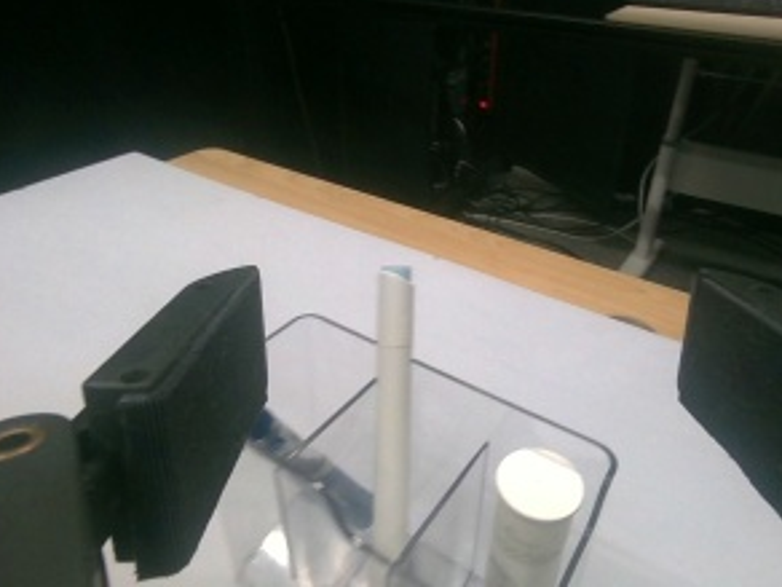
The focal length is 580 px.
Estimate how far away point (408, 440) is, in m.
0.202
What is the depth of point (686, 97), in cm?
149.3
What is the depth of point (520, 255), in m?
0.515
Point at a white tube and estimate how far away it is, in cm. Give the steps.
Position in the image: (536, 475)
Edge pixels: (497, 515), (569, 523)
Span in pixels = √((569 - 497)² + (523 - 515)²) = 72 px
Physical span ≈ 2.1 cm
Depth = focal length × physical span / span in pixels = 580 × 2.1 / 72 = 16.9 cm
